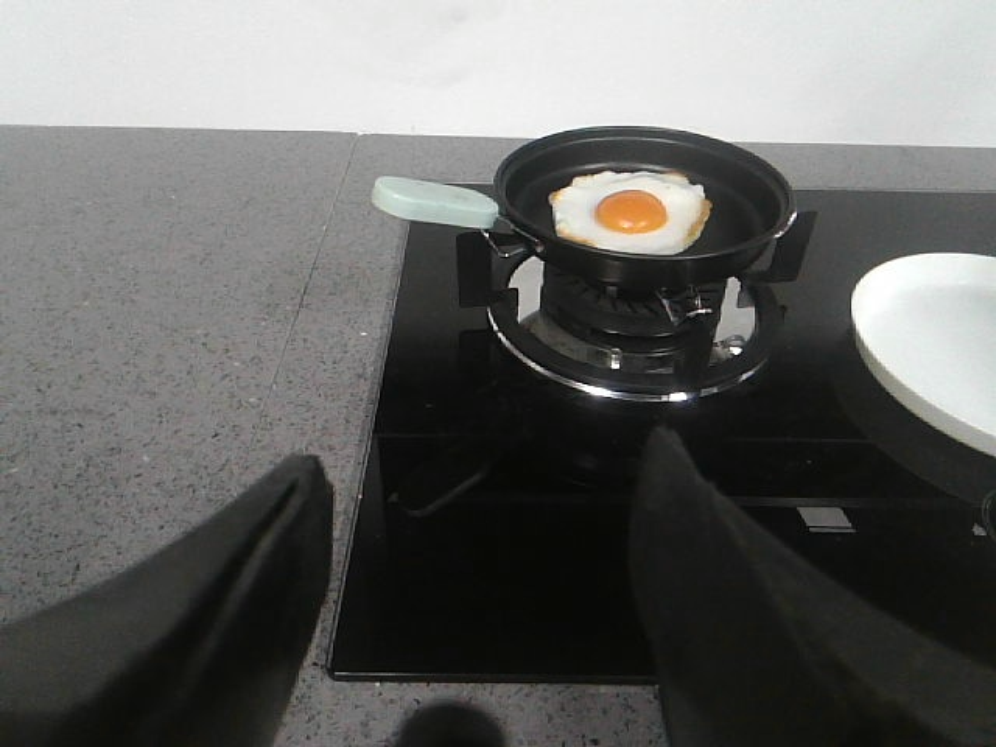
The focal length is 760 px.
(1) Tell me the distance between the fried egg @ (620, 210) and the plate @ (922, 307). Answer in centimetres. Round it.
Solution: About 21 centimetres apart.
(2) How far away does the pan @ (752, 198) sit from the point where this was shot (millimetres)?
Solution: 445 millimetres.
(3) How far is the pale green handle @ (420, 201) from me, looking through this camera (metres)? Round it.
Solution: Close to 0.36 metres.
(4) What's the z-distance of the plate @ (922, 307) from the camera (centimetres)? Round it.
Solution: About 48 centimetres from the camera.
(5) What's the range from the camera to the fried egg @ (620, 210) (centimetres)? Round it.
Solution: Estimated at 43 centimetres.
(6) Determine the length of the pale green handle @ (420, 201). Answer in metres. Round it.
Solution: About 0.06 metres.
